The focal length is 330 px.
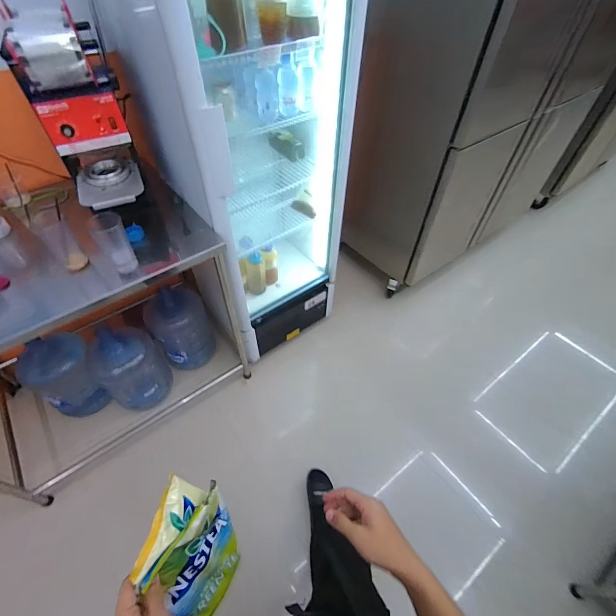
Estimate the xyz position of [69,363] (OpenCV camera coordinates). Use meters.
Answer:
(-0.932, 0.219, 1.242)

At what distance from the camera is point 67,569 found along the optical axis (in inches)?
51.73

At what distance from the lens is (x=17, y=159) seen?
3.482 ft

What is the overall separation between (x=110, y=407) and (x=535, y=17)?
2.31 meters

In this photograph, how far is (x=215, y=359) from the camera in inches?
63.04

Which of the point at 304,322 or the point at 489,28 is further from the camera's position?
the point at 304,322

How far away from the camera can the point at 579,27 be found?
4.089 feet

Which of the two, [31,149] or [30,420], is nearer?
[31,149]

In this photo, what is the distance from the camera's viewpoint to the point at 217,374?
1.55 metres

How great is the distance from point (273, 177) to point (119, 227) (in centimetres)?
65.2

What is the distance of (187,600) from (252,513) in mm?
1215

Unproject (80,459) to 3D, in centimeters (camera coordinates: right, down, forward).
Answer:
(-99.1, 65.9, 136.8)

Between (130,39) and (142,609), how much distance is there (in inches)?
51.37

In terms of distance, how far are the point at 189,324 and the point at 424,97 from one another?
1312mm

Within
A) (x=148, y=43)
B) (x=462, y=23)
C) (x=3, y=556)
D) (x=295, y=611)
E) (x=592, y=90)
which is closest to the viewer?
(x=295, y=611)

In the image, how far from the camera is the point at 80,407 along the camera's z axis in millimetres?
1334

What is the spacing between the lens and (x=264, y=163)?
1.25 meters

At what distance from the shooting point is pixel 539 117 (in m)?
1.48

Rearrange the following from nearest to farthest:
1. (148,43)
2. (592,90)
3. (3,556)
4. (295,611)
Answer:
(295,611) < (148,43) < (3,556) < (592,90)

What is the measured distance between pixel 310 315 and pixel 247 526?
3.365 feet

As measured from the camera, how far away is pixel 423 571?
39.9 cm

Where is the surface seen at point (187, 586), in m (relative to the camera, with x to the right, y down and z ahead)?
(-0.164, 0.375, 0.424)

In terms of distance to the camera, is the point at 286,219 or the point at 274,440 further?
the point at 274,440
